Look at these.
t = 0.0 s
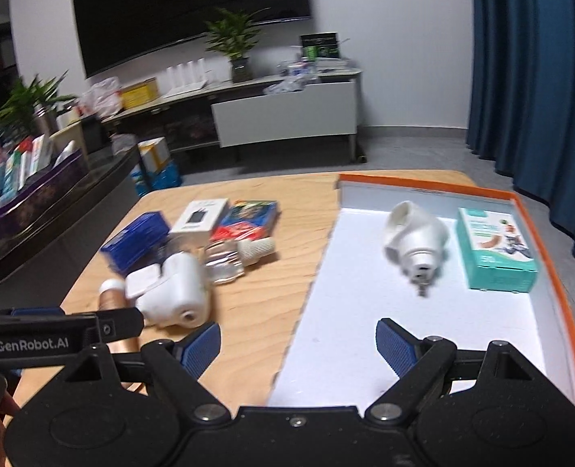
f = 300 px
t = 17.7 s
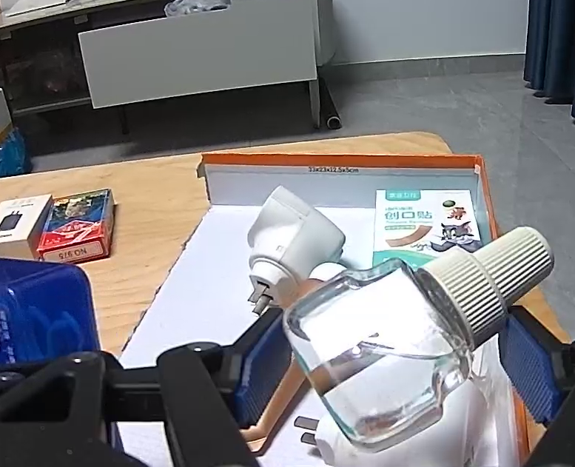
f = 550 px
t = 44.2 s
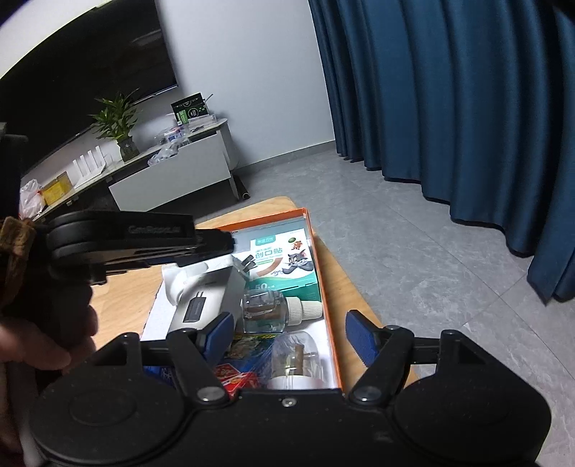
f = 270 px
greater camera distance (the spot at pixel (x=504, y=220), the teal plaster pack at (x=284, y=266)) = The spot at pixel (x=504, y=220).
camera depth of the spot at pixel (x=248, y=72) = 129 cm.
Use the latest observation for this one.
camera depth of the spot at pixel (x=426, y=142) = 90 cm.
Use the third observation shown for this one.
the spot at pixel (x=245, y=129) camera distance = 151 cm.
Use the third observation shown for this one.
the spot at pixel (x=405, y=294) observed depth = 70 cm.
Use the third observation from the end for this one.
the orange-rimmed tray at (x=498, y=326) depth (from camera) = 20 cm.
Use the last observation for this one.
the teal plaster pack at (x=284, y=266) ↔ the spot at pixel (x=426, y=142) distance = 96 cm.
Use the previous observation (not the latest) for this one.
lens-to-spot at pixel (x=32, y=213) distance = 44 cm.
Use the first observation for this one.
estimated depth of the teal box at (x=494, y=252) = 23 cm.
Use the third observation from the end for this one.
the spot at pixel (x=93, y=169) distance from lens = 53 cm.
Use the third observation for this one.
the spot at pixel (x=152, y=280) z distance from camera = 36 cm.
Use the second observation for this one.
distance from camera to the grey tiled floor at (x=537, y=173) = 117 cm.
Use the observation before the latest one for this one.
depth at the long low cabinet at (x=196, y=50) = 126 cm.
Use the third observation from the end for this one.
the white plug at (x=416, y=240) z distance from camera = 24 cm.
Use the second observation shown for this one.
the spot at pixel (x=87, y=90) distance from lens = 143 cm.
